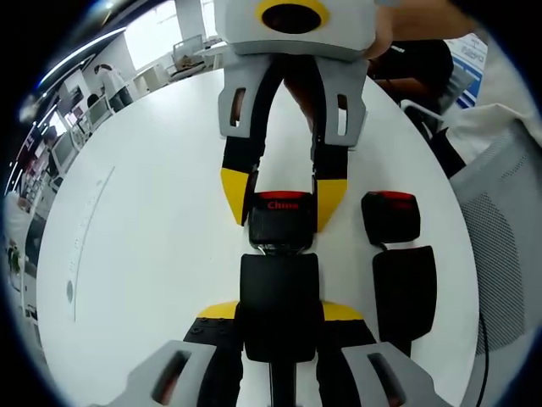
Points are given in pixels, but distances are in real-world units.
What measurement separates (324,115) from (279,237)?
0.293 feet

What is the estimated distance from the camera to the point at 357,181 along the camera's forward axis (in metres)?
0.180

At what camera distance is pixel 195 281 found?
0.452 ft

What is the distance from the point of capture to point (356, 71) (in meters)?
0.076

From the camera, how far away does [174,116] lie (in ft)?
0.906

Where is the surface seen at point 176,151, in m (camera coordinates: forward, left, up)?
(0.219, 0.150, 0.095)

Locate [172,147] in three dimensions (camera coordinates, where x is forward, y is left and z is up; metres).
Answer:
(0.224, 0.163, 0.104)

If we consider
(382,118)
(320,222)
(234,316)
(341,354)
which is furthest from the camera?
(382,118)

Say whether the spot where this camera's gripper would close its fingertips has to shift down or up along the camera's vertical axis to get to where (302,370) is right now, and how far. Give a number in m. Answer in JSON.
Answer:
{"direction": "down", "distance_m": 0.061}

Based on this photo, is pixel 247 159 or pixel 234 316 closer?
pixel 234 316

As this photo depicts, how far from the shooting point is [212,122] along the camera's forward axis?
24.5 cm

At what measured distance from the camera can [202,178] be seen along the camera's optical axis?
0.190m

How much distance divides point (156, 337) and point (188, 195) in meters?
0.154

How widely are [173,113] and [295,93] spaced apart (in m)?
0.316

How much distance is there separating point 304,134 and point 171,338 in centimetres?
27.5

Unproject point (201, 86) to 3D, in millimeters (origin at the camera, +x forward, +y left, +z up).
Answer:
(350, 207, 343)

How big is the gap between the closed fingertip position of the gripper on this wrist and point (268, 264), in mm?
32

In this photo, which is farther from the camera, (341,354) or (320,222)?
(320,222)

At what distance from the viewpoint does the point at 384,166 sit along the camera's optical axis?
191 millimetres

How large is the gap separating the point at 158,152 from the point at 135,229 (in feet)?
0.434

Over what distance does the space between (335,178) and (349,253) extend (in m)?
0.068

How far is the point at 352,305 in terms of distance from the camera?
0.407 feet

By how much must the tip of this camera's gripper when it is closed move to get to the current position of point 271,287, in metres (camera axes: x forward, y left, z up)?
(-0.016, 0.008, 0.017)

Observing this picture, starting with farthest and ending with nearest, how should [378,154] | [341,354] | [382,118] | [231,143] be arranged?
[382,118], [378,154], [231,143], [341,354]

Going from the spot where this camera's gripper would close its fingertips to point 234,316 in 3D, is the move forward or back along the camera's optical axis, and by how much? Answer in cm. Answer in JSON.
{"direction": "back", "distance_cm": 3.3}

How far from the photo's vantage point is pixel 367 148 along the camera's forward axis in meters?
0.205
